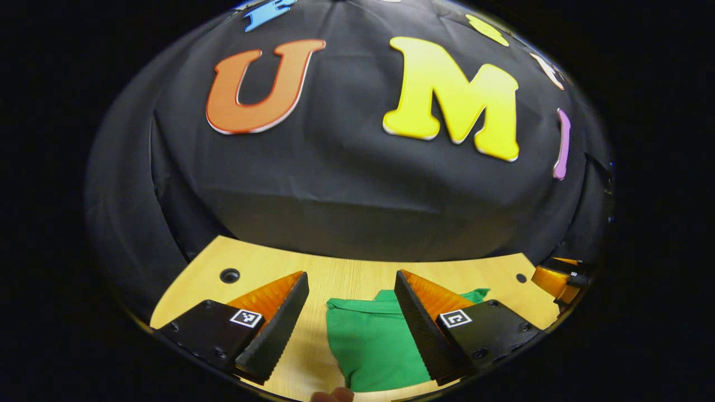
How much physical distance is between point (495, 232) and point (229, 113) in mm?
743

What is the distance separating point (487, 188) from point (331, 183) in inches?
13.88

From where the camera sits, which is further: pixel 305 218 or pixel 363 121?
pixel 305 218

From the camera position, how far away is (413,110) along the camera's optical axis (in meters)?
0.278

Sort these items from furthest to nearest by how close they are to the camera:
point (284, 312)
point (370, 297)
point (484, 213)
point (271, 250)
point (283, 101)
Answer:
point (271, 250) → point (484, 213) → point (370, 297) → point (283, 101) → point (284, 312)

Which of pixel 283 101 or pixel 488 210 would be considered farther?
pixel 488 210

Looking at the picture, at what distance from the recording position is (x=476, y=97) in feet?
0.813

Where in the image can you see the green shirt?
[371,343]

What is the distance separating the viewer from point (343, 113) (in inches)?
11.30

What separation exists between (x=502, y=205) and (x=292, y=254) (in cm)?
55.8

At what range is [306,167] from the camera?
0.329m

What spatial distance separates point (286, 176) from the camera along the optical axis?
0.335 metres

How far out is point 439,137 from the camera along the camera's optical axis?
0.297 meters

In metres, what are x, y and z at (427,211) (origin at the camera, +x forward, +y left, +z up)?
(0.355, -0.150, -0.021)

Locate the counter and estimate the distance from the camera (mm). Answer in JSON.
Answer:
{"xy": [357, 276], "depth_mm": 371}

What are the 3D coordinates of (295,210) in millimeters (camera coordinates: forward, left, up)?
(367, 130, -17)

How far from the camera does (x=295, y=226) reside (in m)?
0.386

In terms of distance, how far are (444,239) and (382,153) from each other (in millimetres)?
277

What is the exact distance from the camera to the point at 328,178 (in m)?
0.337
